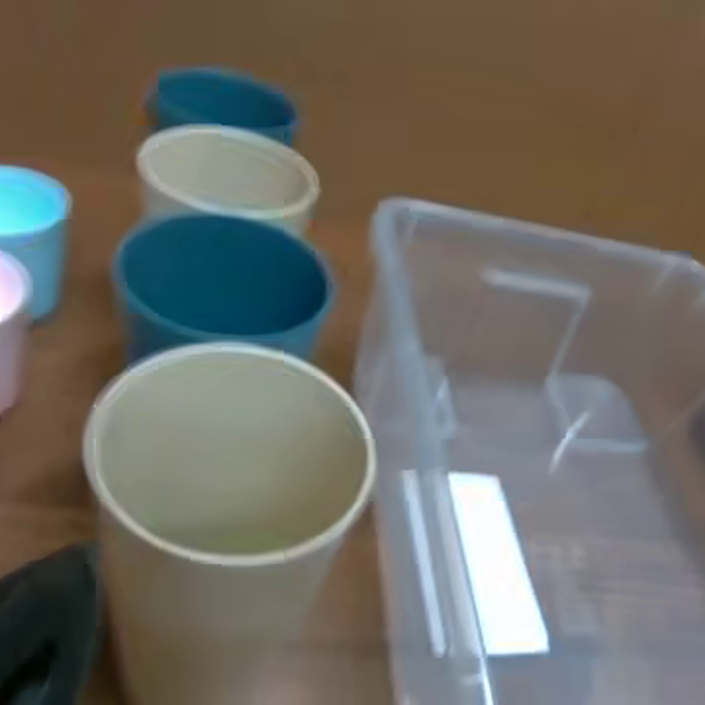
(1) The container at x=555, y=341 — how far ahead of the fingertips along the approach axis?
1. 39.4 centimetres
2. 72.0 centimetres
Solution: 1
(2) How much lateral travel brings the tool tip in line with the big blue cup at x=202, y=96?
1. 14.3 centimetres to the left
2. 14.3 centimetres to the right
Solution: 1
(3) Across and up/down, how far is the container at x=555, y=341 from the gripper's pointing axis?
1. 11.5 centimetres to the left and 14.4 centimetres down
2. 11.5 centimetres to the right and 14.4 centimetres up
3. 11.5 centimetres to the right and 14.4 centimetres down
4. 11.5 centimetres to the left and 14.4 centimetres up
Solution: 3
